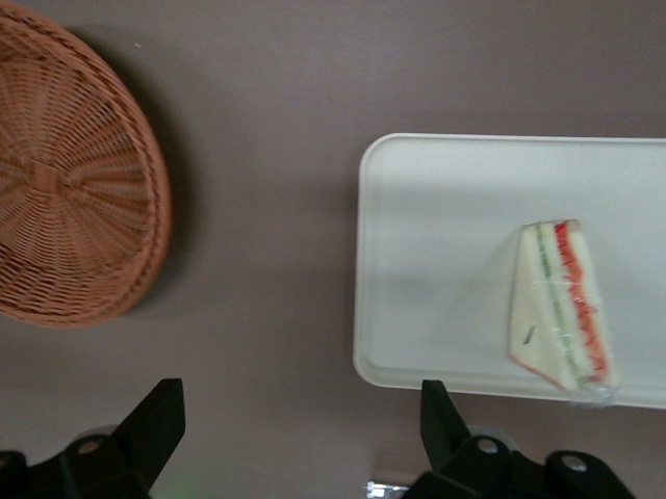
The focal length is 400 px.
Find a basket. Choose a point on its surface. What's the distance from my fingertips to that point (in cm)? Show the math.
Where the fingertips would meet: at (305, 384), depth ≈ 16.3 cm
Basket: at (74, 199), depth ≈ 40.5 cm
Forward = object depth - fingertip depth = 40.5 - 16.3 = 24.2 cm
Right of the fingertips ≈ -25.2 cm
Down from the fingertips ≈ -10.9 cm
Total distance = √(forward² + right² + down²) = √(24.2² + (-25.2)² + (-10.9)²) = 36.6 cm
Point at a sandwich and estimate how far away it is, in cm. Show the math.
Position in the image: (559, 308)
Edge pixels: (534, 223), (568, 393)
Size in the image = √((568 - 534)² + (393 - 223)²) = 173 px
Physical size ≈ 15.0 cm
Distance = focal length · physical size / size in the image = 400 · 15.0 / 173 = 34.7 cm
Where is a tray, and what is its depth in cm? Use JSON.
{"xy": [437, 261], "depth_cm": 39.6}
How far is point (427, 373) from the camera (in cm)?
44.0
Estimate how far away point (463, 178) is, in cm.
36.7
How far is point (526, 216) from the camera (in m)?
0.372
